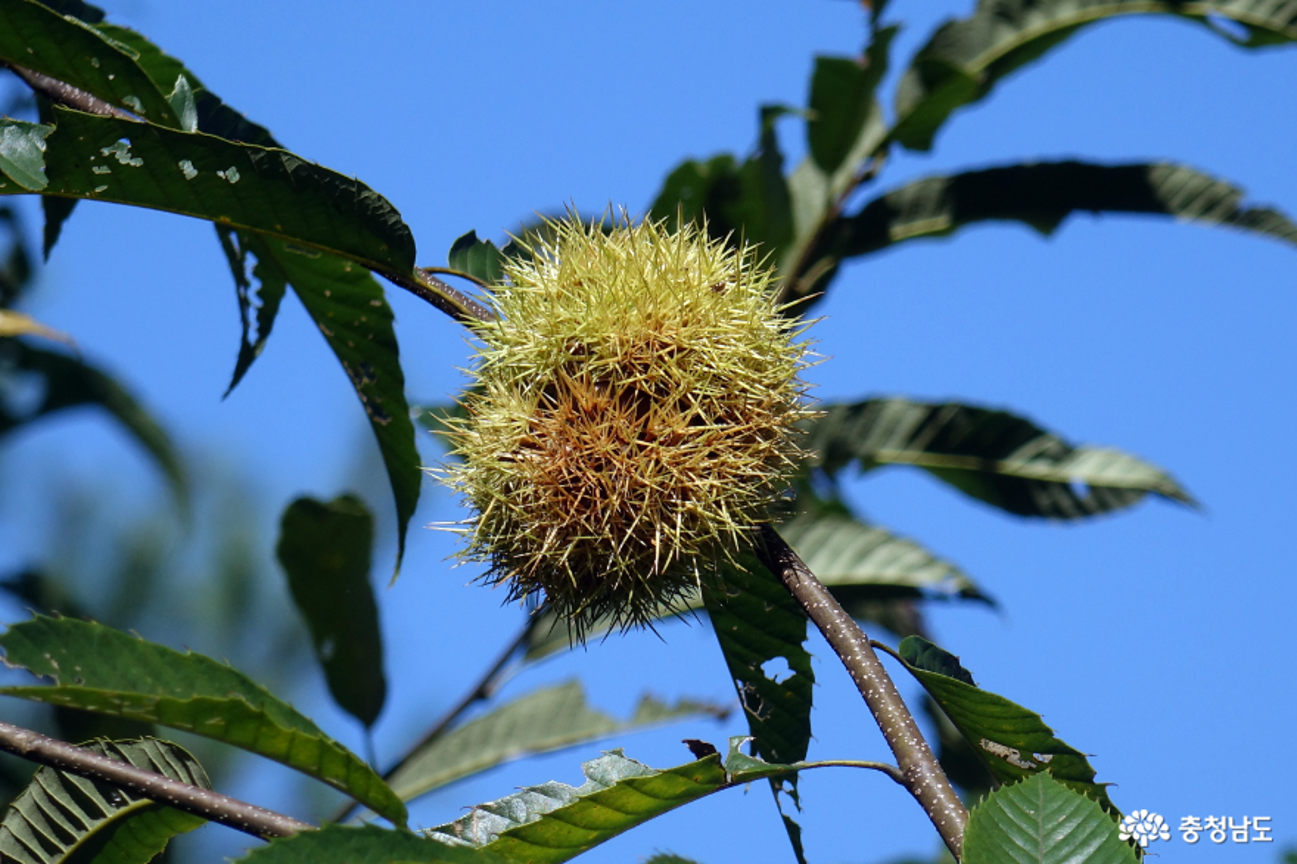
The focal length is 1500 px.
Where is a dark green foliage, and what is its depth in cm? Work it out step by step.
Position in the image: (338, 596)
Edges: (311, 499), (367, 726)
Size in the image = √((367 - 311)² + (726 - 499)²) = 234 px
True size ≈ 5.2 cm
Depth = focal length × true size / size in the image = 1500 × 5.2 / 234 = 33.3 cm
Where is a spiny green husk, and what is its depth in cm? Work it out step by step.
Position in the image: (625, 419)
Edges: (560, 614), (690, 227)
Size in the image = √((690 - 560)² + (614 - 227)²) = 408 px
True size ≈ 6.5 cm
Depth = focal length × true size / size in the image = 1500 × 6.5 / 408 = 23.9 cm
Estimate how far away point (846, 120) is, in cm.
37.8
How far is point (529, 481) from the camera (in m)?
0.237
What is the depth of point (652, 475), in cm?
23.4
